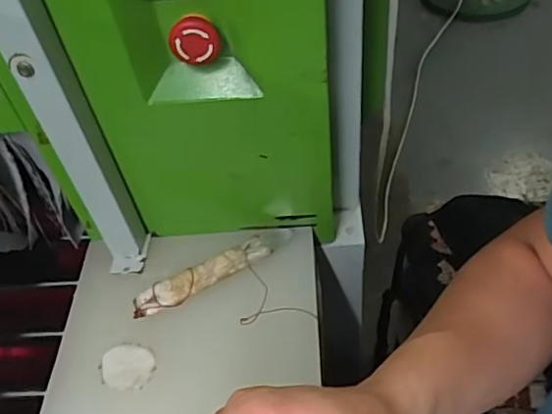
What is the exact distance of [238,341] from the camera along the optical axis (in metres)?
0.483

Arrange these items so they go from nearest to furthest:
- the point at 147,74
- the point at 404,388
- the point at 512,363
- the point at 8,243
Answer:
1. the point at 404,388
2. the point at 512,363
3. the point at 147,74
4. the point at 8,243

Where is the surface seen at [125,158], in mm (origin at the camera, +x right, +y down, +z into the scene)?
(-137, -44, 501)

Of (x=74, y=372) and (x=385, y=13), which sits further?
(x=385, y=13)

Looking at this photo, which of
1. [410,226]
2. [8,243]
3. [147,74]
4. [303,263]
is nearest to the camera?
[147,74]

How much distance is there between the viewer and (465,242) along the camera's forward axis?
0.846m

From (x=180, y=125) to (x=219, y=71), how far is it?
0.058m

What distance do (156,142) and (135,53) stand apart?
86 millimetres

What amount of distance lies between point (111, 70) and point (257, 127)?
0.126m

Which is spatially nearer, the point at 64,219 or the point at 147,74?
the point at 147,74

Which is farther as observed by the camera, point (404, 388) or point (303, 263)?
point (303, 263)

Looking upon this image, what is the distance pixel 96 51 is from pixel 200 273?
22.2 centimetres

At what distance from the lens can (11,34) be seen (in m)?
0.373

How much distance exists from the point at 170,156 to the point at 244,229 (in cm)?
11.8

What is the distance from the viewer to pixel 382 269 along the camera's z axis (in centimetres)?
153.8

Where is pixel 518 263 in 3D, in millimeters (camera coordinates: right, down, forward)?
(178, 42, 403)

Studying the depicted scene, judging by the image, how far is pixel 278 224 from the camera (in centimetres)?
56.5

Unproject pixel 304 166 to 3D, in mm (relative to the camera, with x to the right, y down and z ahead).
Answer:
(26, -38, 508)

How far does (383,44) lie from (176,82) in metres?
0.236

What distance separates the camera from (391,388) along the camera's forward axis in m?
0.291

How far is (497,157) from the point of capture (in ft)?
5.488

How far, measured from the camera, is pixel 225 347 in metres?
0.482

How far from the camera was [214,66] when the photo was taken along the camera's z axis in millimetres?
447
